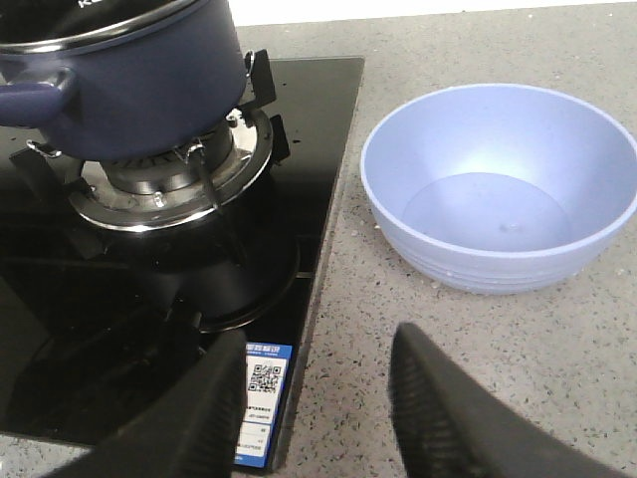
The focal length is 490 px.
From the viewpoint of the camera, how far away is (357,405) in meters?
0.262

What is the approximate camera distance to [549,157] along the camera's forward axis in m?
0.323

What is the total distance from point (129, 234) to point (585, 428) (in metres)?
0.319

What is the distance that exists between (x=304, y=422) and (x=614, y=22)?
19.88 inches

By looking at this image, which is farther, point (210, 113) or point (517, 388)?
point (210, 113)

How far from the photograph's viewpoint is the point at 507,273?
238 millimetres

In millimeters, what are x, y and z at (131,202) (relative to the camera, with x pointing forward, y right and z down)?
(386, -150, -20)

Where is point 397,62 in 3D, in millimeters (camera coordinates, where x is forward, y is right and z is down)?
(511, 79, -174)

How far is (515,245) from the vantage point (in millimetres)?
314

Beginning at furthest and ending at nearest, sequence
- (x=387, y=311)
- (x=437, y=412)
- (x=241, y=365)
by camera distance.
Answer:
1. (x=387, y=311)
2. (x=241, y=365)
3. (x=437, y=412)

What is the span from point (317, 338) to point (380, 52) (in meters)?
0.355

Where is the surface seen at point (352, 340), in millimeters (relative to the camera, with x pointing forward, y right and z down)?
(289, 18, 66)

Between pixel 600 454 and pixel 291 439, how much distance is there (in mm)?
149

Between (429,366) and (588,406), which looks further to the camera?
(588,406)

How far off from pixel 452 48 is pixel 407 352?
48.4 centimetres

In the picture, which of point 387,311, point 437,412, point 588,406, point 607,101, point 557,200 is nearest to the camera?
point 437,412

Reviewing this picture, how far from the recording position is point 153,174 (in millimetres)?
377

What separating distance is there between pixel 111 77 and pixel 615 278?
12.67 inches

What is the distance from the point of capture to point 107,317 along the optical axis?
1.043ft

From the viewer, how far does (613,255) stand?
307 mm

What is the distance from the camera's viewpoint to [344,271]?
326 millimetres

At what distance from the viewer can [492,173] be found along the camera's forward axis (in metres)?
0.351

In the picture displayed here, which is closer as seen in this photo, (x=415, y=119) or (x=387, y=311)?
(x=387, y=311)
